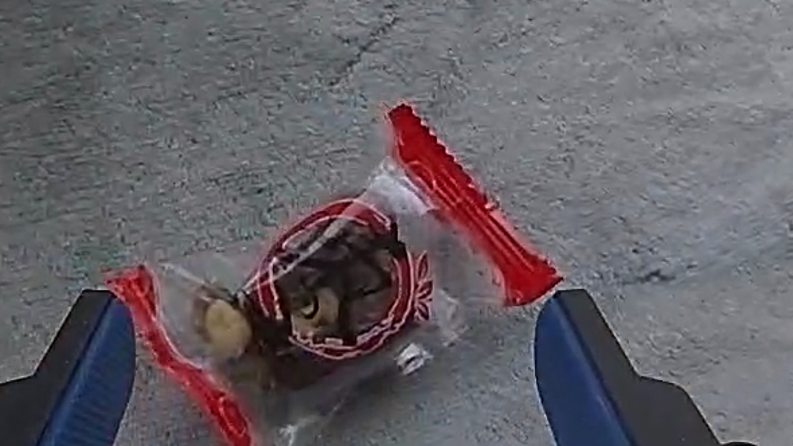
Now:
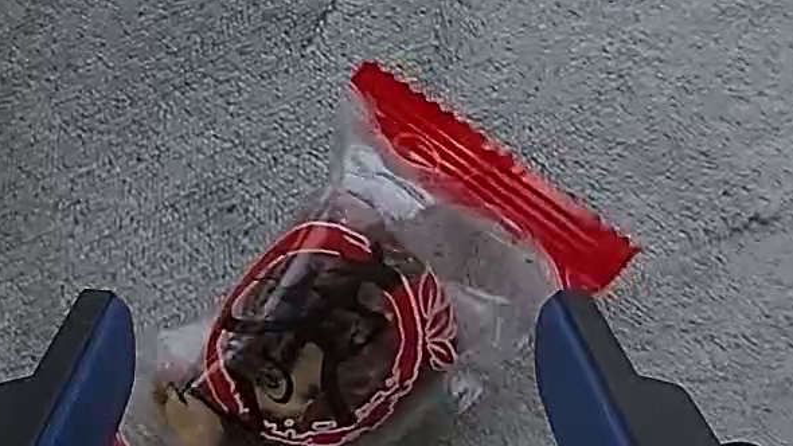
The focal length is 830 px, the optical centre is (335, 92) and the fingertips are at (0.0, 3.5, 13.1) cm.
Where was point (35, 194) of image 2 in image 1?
[107, 151]
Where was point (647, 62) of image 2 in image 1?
[589, 144]
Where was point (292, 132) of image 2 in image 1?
[314, 144]
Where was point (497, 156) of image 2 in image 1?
[476, 191]
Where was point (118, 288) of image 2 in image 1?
[164, 232]
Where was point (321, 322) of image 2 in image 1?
[346, 268]
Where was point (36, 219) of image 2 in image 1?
[105, 170]
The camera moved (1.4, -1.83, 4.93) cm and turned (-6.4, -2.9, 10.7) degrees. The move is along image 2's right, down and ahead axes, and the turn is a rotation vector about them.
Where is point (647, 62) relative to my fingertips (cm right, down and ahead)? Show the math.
Match in image 1: (589, 144)
Lens distortion: small
Without the rotation = (589, 144) rotated by (6.4, 2.9, -10.7) degrees = (633, -1)
Parallax in y = -1 - 62 = -63 px
Pixels from centre = -1 - 92 = -93 px
Depth = (focal length * move down - pixels from centre * move ahead) / parallax = (830 * (-1.83) - (-93) * 4.93) / (-63) = (-1518.9 - (-458.49)) / (-63) = -1060.41 / (-63) = 16.8 cm
Right of the camera: about 6.6 cm
Down from the camera: about -0.6 cm
Offset = (right, down, depth) - fingertips = (6.6, -0.6, 16.8) - (0.0, 3.5, 13.1) = (6.6, -4.1, 3.7) cm
Between the fingers? no
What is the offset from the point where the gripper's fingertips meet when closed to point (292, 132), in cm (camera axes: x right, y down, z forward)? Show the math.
Match in image 1: (314, 144)
Lens distortion: small
Without the rotation = (314, 144) rotated by (6.4, 2.9, -10.7) degrees = (357, 51)
Parallax in y = 51 - 132 = -81 px
Pixels from centre = 51 - 92 = -41 px
Depth = (focal length * move down - pixels from centre * move ahead) / parallax = (830 * (-1.83) - (-41) * 4.93) / (-81) = (-1518.9 - (-202.13)) / (-81) = -1316.77 / (-81) = 16.3 cm
Right of the camera = (x - centre x) * depth / focal length = (292 - 335) * 16.3 / 830 = -0.8 cm
Down from the camera = (y - centre y) * depth / focal length = (132 - 92) * 16.3 / 830 = 0.8 cm
Offset = (right, down, depth) - fingertips = (-0.8, 0.8, 16.3) - (0.0, 3.5, 13.1) = (-0.8, -2.7, 3.2) cm
Between the fingers? no
